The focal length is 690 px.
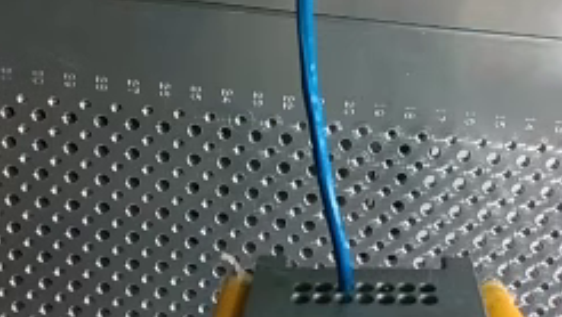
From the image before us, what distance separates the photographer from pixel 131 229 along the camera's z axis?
0.485 meters

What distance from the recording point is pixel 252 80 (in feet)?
1.478

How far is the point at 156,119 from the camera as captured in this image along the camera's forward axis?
0.463 m

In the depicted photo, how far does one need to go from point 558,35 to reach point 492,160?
0.090 m

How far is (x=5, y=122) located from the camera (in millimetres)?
473

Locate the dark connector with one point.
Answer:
[362, 302]

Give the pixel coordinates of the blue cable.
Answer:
(314, 101)

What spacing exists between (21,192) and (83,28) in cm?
12.0

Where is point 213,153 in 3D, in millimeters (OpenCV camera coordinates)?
(-44, -3, 465)

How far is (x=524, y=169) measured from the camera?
447mm

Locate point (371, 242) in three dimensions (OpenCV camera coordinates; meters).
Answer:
(0.062, 0.059, 0.471)

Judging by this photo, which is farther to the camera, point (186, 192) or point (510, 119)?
point (186, 192)

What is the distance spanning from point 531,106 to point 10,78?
33.5 cm

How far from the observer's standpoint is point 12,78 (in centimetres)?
46.5

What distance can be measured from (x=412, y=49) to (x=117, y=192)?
0.721 feet

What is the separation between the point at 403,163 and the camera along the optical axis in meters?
0.454

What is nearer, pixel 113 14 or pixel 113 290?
pixel 113 14

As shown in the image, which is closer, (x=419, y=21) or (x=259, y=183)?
(x=419, y=21)

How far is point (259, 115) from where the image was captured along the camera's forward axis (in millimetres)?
456
